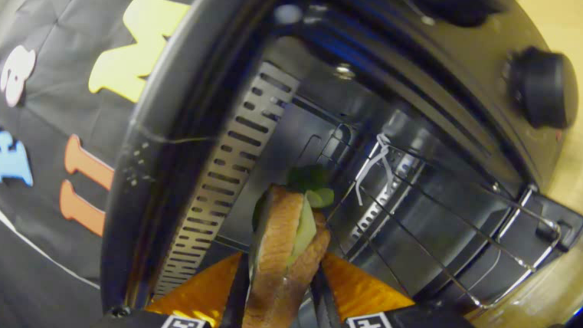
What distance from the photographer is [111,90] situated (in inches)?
20.16

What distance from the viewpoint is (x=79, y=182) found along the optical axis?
55.4 cm

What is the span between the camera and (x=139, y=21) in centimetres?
46.9

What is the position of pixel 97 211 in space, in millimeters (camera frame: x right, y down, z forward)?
(-576, 167, 573)

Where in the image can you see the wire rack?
(442,221)

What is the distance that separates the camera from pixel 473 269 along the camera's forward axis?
111 millimetres

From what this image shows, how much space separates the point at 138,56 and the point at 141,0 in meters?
0.212

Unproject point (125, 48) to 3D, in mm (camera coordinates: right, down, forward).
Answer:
(-436, -351, 488)

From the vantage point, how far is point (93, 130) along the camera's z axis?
529 mm

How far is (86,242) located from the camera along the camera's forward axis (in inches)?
23.05

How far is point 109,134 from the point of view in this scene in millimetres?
534

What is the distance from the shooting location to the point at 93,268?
59.2 cm

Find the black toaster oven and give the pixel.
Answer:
(419, 67)

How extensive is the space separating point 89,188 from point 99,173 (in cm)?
7.9
